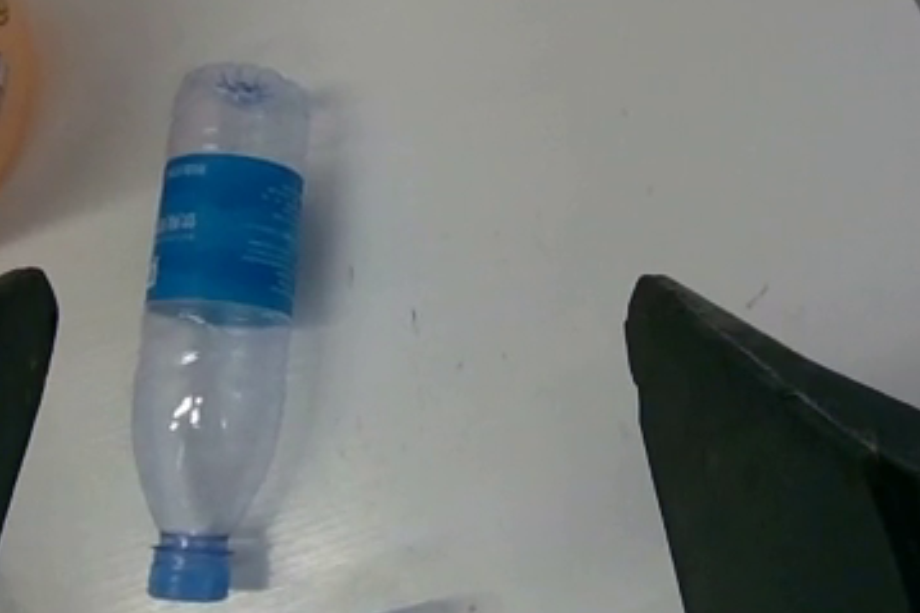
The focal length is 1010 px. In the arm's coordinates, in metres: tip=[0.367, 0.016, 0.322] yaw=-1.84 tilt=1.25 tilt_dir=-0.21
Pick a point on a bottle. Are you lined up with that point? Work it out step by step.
Bottle: at (211, 370)
Spot straight below the gripper: (501, 467)
Error right in the picture ~ -0.110 m
Error up in the picture ~ 0.035 m
Picture right, in the arm's axes = (cos(yaw), sin(yaw)) = (cos(-1.84), sin(-1.84)) = (-0.266, -0.964)
Picture up, in the arm's axes = (-sin(yaw), cos(yaw)) = (0.964, -0.266)
Move = error right * picture right + error up * picture up = -0.110 * (-0.266, -0.964) + 0.035 * (0.964, -0.266) = (0.063, 0.097) m
Goal = tip + move = (0.367, 0.016) + (0.063, 0.097) = (0.430, 0.113) m
Distance to move = sqrt(0.063**2 + 0.097**2) = 0.116 m
Lined up (within 0.02 m)? 0.116 >= 0.02, so no
